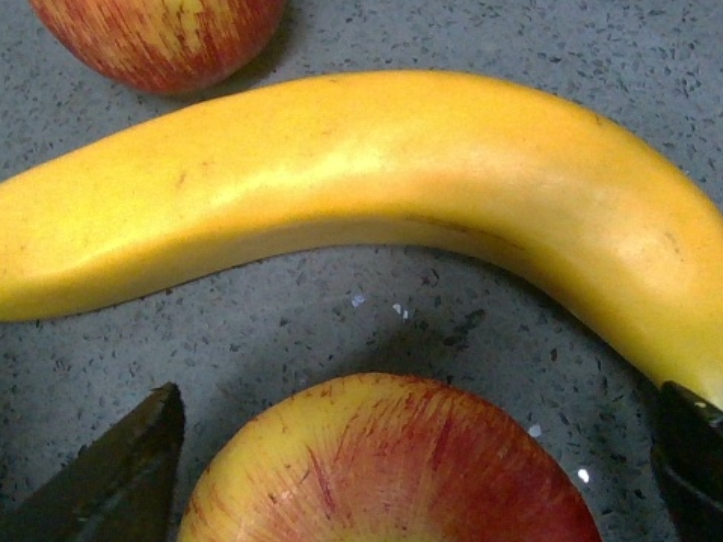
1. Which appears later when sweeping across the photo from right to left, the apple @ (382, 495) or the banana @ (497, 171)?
the apple
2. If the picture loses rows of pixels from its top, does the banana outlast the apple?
no
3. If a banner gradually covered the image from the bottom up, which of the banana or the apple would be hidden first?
the apple
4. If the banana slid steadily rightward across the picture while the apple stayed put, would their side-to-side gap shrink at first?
no
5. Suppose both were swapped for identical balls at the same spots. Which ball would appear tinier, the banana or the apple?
the banana
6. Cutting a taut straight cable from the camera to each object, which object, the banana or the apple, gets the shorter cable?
the apple
